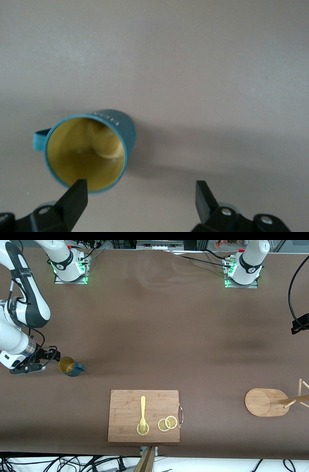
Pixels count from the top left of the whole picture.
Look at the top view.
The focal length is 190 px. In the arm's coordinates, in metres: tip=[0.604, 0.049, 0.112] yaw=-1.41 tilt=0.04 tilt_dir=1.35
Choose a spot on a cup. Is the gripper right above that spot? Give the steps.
Cup: at (89, 150)
Spot straight below the gripper: (150, 148)
Offset right in the picture ~ -0.090 m
Offset up in the picture ~ -0.001 m
Picture right, in the arm's axes = (cos(yaw), sin(yaw)) = (cos(-1.41), sin(-1.41)) = (0.160, -0.987)
Picture up, in the arm's axes = (-sin(yaw), cos(yaw)) = (0.987, 0.160)
Move = offset right * picture right + offset up * picture up = -0.090 * (0.160, -0.987) + (-0.001) * (0.987, 0.160) = (-0.015, 0.089) m
Goal = tip + move = (0.604, 0.049) + (-0.015, 0.089) = (0.589, 0.138) m
Distance to move = sqrt((-0.015)**2 + 0.089**2) = 0.090 m
Lined up (within 0.02 m)? 0.090 >= 0.02, so no
